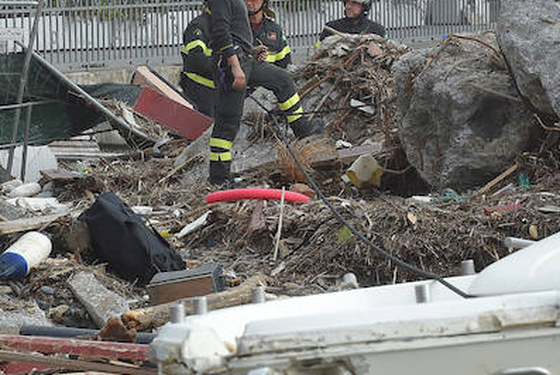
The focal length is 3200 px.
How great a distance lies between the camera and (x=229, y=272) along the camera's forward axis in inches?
691

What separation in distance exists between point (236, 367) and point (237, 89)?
15368 millimetres

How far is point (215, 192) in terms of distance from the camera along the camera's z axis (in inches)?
820

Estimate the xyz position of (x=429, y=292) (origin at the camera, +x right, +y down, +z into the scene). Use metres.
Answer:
(0.37, 0.26, 7.88)

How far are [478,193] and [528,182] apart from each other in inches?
12.5

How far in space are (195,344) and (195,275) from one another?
858cm

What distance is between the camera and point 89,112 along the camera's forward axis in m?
26.6

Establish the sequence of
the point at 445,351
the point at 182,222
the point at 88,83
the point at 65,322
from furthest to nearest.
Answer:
the point at 88,83 → the point at 182,222 → the point at 65,322 → the point at 445,351

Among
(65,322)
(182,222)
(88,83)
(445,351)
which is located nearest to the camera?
(445,351)

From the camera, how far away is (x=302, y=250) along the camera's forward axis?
17.8m

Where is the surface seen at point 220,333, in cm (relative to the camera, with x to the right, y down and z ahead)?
(-13, 31, 691)

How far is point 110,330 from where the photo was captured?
13.2m

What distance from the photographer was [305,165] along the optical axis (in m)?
21.5

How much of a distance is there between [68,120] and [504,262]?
717 inches

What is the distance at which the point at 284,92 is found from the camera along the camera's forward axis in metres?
23.0

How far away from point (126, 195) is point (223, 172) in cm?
148

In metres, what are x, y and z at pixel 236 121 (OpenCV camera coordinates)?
(-0.30, -0.46, 22.32)

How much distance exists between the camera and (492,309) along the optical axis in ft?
21.9

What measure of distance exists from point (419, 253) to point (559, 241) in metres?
8.03

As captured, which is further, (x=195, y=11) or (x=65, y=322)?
(x=195, y=11)

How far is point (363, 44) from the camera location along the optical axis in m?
25.3

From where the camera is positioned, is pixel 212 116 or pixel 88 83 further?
pixel 88 83
